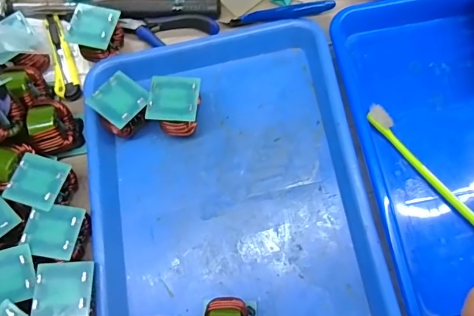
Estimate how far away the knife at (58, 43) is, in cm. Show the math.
Opposite edges: (57, 15), (70, 101)
True span parallel to the image plane ≈ 9.5 cm
Apparent span = √((70 - 57)² + (101 - 15)²) = 87 px
Focal length ≈ 380 px
Distance = focal length × true span / apparent span = 380 × 9.5 / 87 = 41.5 cm
